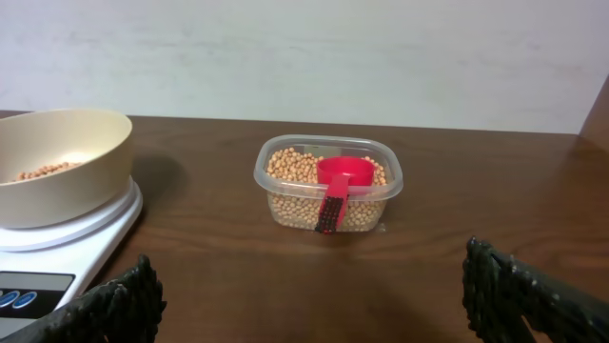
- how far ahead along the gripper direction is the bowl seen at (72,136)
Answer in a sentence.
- For the fingertips to be even with the bowl seen at (72,136), the arm must advance 0.28 metres.
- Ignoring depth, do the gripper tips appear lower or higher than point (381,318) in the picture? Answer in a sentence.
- The gripper tips are higher in the picture.
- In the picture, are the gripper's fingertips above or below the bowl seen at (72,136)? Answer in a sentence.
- The gripper's fingertips appear below the bowl seen at (72,136) in the picture.
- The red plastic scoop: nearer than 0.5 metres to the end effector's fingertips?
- yep
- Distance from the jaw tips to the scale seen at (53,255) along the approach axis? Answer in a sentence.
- The forward distance from the fingertips along the gripper's pointing direction to the scale is 0.15 metres.
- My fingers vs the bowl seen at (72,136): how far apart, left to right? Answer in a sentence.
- The arm's lateral step to align the jaws with the bowl seen at (72,136) is 0.28 metres left.
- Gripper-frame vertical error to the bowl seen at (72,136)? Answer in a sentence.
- In the gripper frame, the vertical correction needed to align with the bowl seen at (72,136) is 0.05 metres down.
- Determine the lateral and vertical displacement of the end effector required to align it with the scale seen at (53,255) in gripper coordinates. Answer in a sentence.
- The alignment correction needed for the scale seen at (53,255) in gripper coordinates is 0.23 metres left and 0.12 metres down.
